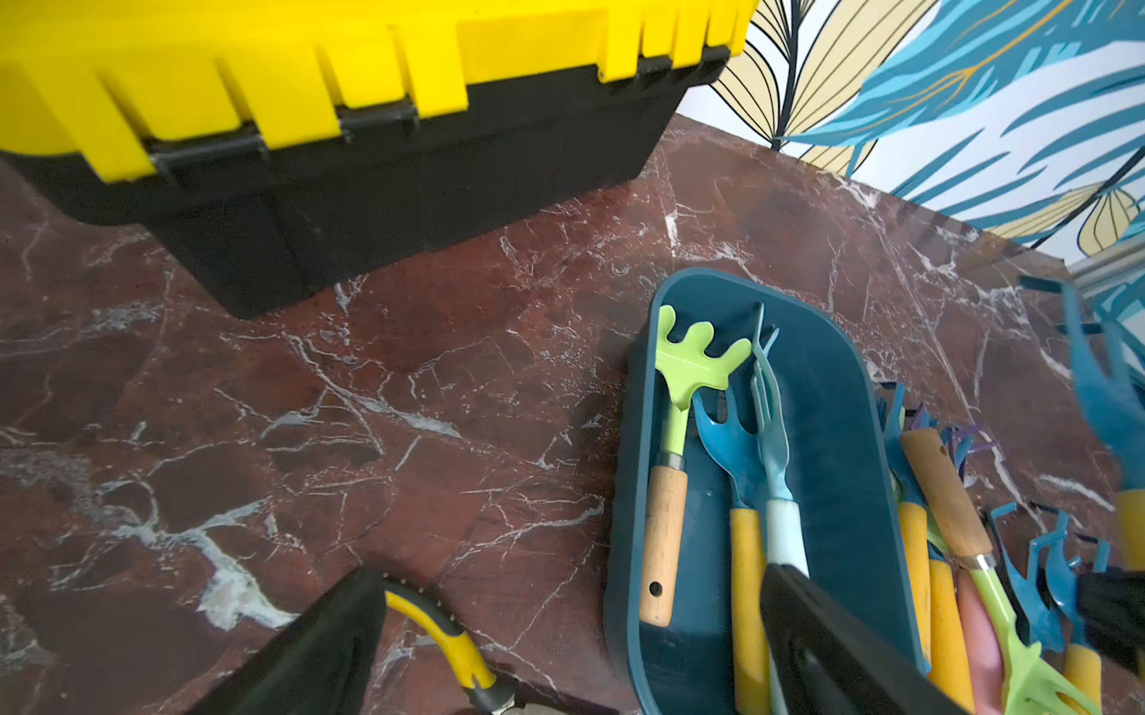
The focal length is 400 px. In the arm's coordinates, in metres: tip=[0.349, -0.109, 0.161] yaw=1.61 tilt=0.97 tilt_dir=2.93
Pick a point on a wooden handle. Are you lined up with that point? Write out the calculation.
Wooden handle: at (665, 480)
Where the gripper would land if lowered vertically: (481, 576)
Gap right in the image ~ 0.101 m
Gap up in the image ~ 0.047 m
Image right, in the arm's axes = (cos(yaw), sin(yaw)) = (cos(1.61), sin(1.61)) = (-0.039, 0.999)
Image up, in the arm's axes = (-sin(yaw), cos(yaw)) = (-0.999, -0.039)
Move = gap right * image right + gap up * image up = 0.101 * (-0.039, 0.999) + 0.047 * (-0.999, -0.039) = (-0.051, 0.099) m
Goal = tip + move = (0.349, -0.109) + (-0.051, 0.099) = (0.298, -0.010) m
Length of the move = sqrt((-0.051)**2 + 0.099**2) = 0.111 m
Lined up (within 0.02 m)? 0.111 >= 0.02, so no
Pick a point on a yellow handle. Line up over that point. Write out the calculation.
Yellow handle: at (749, 644)
Where the gripper would land if lowered vertically: (481, 576)
Gap right in the image ~ 0.143 m
Gap up in the image ~ -0.033 m
Image right, in the arm's axes = (cos(yaw), sin(yaw)) = (cos(1.61), sin(1.61)) = (-0.039, 0.999)
Image up, in the arm's axes = (-sin(yaw), cos(yaw)) = (-0.999, -0.039)
Move = gap right * image right + gap up * image up = 0.143 * (-0.039, 0.999) + (-0.033) * (-0.999, -0.039) = (0.027, 0.144) m
Goal = tip + move = (0.349, -0.109) + (0.027, 0.144) = (0.376, 0.035) m
Length of the move = sqrt(0.027**2 + 0.144**2) = 0.147 m
Lined up before moving (within 0.02 m)? 0.147 >= 0.02, so no
